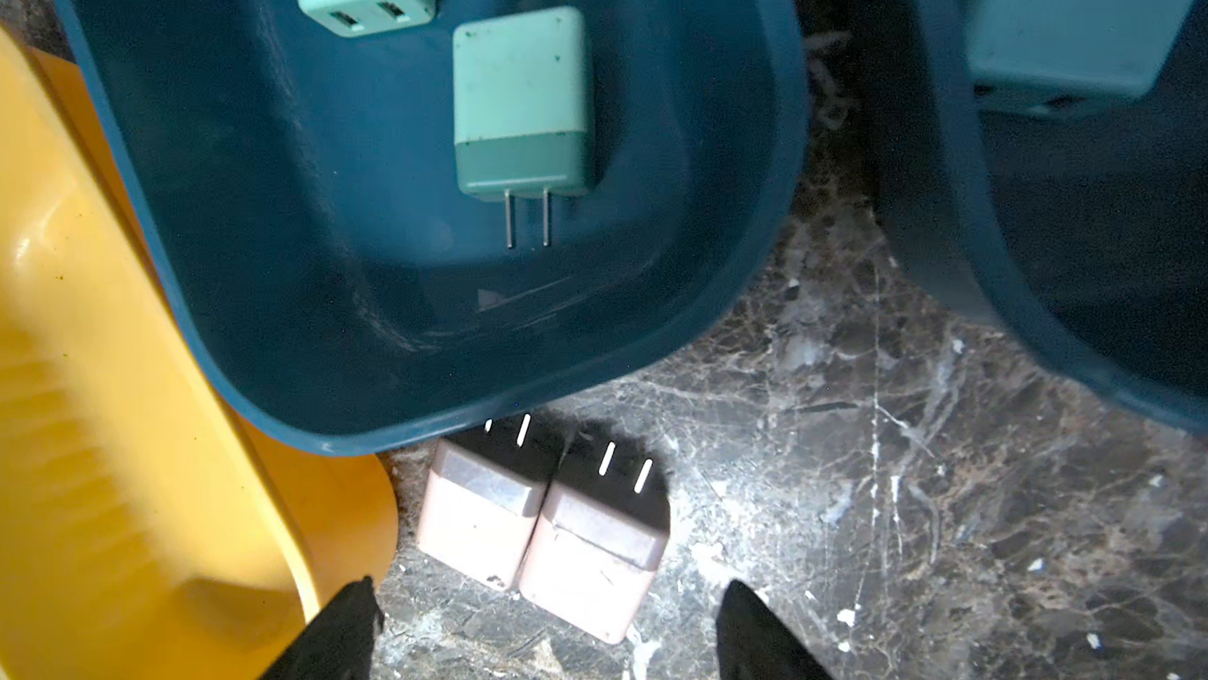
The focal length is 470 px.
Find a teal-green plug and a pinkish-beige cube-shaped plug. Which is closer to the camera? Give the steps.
Teal-green plug: at (521, 57), depth ≈ 13.6 cm
Pinkish-beige cube-shaped plug: at (493, 464), depth ≈ 16.0 cm
Depths: 13.6 < 16.0
Closer to the camera: teal-green plug
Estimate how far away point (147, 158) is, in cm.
13.6
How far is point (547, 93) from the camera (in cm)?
13.5
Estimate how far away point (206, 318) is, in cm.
13.4
